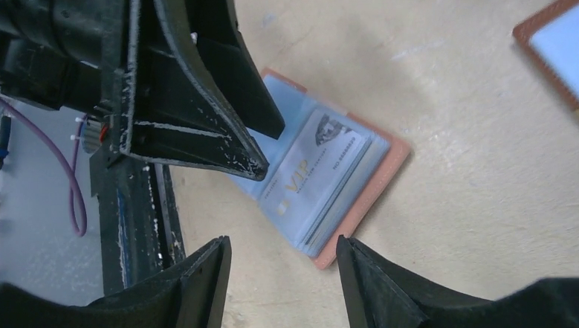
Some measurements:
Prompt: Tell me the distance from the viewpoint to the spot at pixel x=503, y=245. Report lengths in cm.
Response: Roughly 17.4 cm.

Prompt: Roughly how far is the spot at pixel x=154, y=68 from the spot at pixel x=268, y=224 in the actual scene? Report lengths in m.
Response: Roughly 0.153 m.

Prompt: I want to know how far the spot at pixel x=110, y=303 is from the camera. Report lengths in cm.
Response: Roughly 6.8 cm.

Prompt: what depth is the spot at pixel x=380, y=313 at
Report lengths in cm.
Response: Roughly 8.2 cm.

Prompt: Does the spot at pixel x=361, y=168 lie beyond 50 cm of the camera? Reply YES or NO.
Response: NO.

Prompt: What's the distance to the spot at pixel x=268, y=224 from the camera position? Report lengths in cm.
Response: Roughly 27.0 cm.

